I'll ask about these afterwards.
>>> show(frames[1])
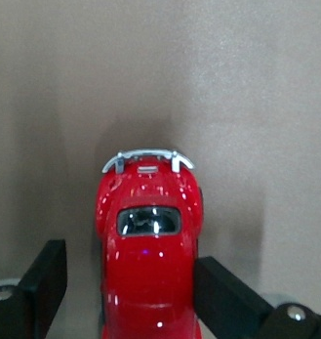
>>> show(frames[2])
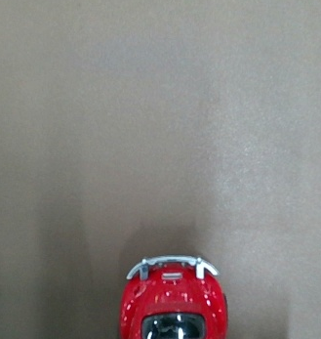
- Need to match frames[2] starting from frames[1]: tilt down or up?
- Up.
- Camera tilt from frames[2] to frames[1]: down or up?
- Down.
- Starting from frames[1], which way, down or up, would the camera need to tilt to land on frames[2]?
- Up.
